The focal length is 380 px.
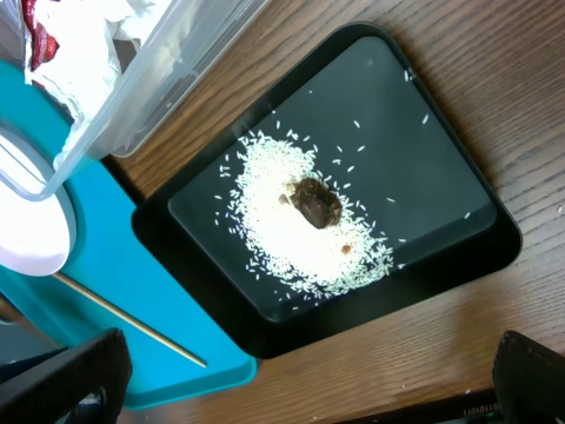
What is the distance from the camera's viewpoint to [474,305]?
1.019ft

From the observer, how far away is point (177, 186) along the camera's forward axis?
35.4 centimetres

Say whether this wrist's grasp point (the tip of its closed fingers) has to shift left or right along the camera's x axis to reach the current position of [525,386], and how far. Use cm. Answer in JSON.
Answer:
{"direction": "right", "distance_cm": 4.6}

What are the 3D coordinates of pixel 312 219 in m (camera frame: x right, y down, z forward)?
(0.024, 0.006, 0.300)

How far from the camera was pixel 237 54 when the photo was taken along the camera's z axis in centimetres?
28.2

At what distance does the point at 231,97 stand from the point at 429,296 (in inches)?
8.49

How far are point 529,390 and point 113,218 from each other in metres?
0.401

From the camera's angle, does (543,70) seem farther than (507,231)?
No

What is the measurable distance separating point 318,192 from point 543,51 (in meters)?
0.176

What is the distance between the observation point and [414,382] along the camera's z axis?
0.375 meters

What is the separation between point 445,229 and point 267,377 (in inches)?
11.14

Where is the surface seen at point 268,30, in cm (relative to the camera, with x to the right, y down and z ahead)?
(-0.9, -12.7, 26.6)

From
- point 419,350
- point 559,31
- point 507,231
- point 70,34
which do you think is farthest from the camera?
point 419,350

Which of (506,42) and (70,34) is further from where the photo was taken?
(70,34)

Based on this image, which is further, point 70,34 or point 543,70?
point 70,34

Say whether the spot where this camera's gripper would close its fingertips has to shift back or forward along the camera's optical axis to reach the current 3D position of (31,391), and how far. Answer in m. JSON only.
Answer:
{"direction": "back", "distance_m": 0.028}

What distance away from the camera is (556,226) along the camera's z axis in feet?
0.846

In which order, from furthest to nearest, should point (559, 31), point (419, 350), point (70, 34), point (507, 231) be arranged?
point (419, 350), point (70, 34), point (507, 231), point (559, 31)

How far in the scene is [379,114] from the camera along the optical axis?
0.263 meters

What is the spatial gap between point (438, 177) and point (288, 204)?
12.1cm

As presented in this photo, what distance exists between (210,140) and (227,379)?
0.291 meters

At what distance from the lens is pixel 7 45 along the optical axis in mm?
337

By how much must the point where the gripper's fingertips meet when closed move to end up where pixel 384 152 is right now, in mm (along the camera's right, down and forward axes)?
(68, -78, 180)

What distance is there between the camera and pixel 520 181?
0.253 meters

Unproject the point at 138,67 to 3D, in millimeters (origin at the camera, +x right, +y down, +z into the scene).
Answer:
(-73, -73, 198)

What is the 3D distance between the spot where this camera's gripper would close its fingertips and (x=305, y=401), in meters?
0.400

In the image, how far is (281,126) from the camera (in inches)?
11.55
